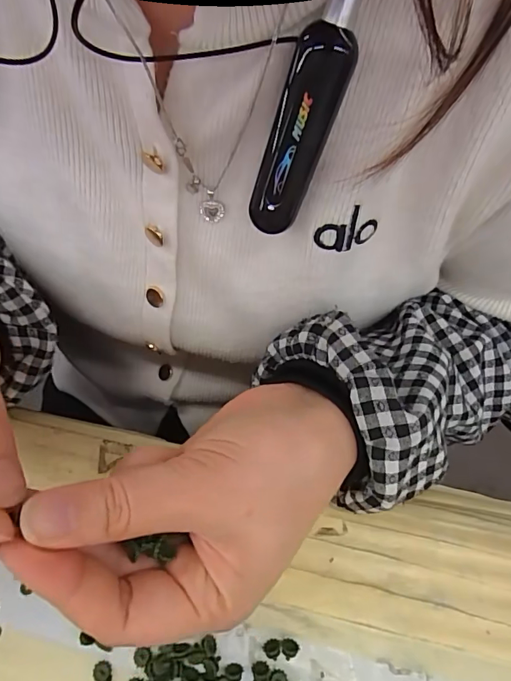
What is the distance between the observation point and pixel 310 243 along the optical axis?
19.2 cm

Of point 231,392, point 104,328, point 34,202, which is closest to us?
point 34,202

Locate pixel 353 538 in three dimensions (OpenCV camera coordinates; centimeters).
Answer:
(4.4, 8.9, 20.0)

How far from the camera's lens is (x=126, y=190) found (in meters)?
0.202

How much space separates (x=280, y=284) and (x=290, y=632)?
150 millimetres

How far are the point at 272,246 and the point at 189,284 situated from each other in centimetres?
5.1

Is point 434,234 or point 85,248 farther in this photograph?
point 85,248

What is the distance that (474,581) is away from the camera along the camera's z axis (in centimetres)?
18.8

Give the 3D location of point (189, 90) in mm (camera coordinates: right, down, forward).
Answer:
(-25, -96, 172)

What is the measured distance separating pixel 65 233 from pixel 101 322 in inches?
2.10

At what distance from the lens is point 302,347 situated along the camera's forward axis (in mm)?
199

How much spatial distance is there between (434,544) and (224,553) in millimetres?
101

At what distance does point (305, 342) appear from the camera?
0.198 meters

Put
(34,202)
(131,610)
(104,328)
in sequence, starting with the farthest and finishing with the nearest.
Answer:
(104,328), (34,202), (131,610)

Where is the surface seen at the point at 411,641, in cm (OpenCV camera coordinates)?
(6.4, 12.3, 18.3)

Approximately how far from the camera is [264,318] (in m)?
0.226

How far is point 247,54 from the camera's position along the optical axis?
159 mm

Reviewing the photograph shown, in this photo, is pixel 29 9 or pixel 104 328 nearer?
pixel 29 9

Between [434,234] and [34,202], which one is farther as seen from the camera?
[34,202]

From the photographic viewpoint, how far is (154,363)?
0.982 feet

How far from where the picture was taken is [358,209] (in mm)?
181

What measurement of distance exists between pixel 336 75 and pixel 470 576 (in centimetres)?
20.4
